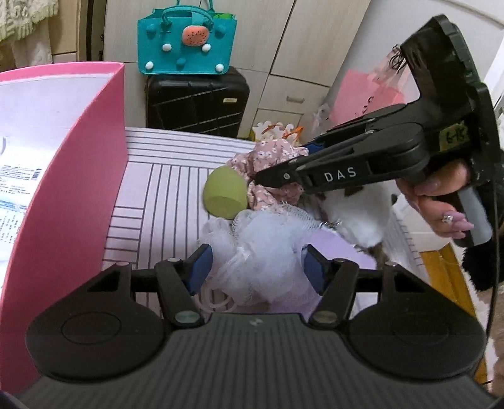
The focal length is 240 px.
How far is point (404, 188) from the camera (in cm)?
14.7
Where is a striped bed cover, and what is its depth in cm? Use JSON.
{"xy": [160, 216], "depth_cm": 19.3}
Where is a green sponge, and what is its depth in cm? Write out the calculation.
Location: (224, 192)
Edge pixels: (203, 192), (246, 192)
Size in pixels = 246 − 203 = 43 px
Physical size ≈ 3.7 cm
Distance = focal length × physical size ÷ size in pixels = 240 × 3.7 ÷ 43 = 20.7 cm
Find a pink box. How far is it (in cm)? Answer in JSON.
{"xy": [63, 108], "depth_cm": 15.4}
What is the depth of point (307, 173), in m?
0.140
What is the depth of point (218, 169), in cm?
20.4
